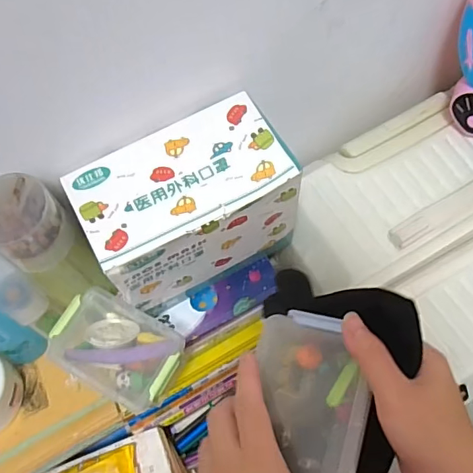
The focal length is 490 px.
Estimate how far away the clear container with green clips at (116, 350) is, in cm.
47.1
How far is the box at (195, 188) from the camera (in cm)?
48.1
